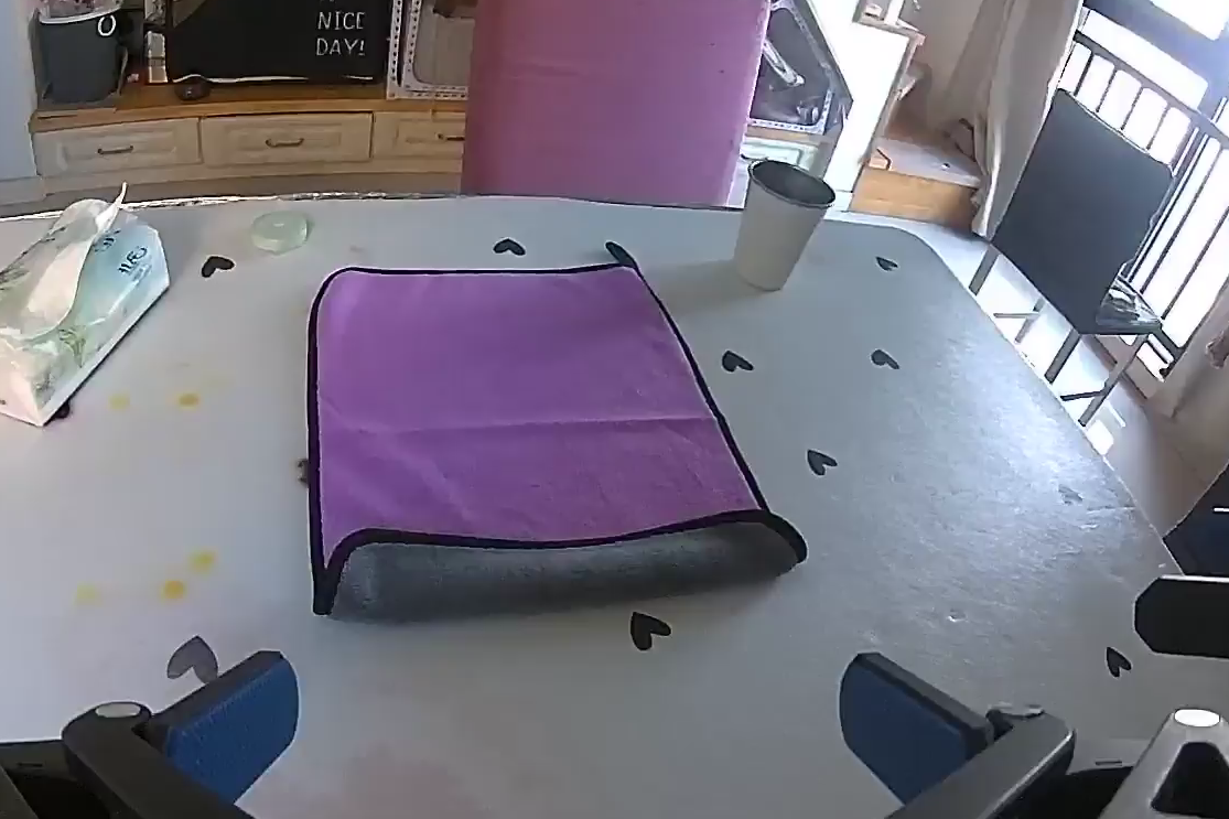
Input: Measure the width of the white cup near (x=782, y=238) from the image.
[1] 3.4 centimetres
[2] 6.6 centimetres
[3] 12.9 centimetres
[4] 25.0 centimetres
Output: 2
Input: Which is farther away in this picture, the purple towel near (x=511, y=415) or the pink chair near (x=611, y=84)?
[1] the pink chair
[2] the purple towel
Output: 1
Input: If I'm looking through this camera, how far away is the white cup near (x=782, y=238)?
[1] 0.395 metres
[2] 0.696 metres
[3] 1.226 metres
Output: 2
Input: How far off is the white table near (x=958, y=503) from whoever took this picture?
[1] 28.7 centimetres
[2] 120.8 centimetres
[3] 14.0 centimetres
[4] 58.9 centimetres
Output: 4
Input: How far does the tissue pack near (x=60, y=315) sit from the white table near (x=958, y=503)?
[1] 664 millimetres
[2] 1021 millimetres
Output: 1
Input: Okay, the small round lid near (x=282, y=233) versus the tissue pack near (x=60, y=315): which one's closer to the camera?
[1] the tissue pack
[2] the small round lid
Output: 1
